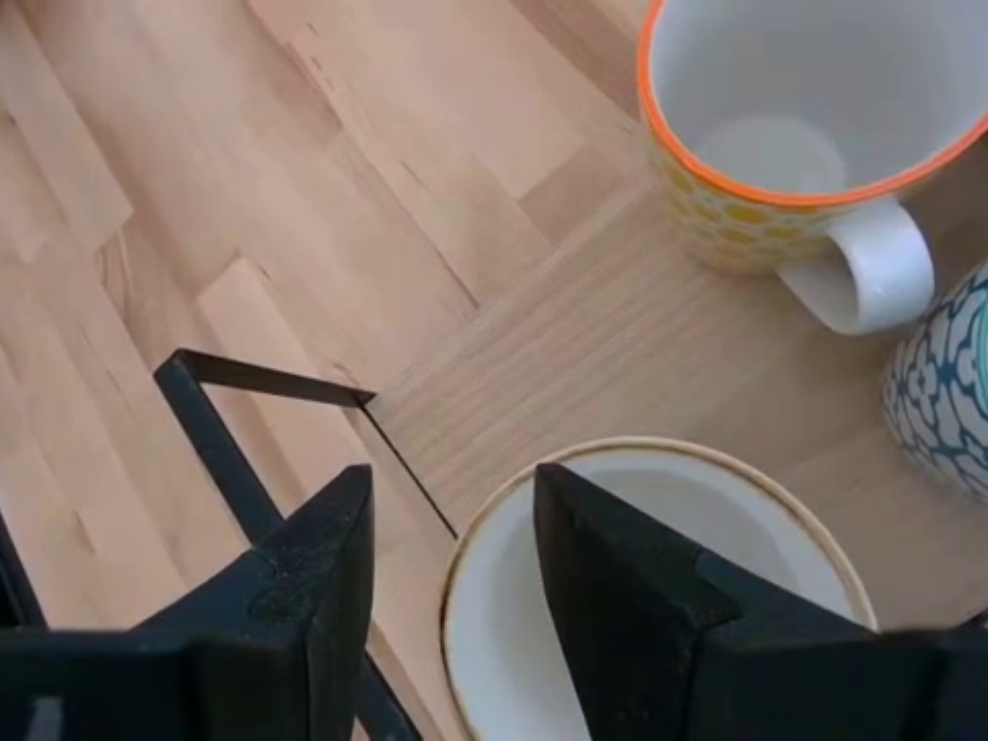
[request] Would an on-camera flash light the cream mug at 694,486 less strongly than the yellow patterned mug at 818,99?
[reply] No.
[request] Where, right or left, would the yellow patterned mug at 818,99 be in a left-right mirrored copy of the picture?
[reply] Left.
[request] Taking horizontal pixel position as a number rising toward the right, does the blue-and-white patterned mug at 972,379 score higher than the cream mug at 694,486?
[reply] Yes.
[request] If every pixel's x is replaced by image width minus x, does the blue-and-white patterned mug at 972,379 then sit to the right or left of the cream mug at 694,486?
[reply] Left.
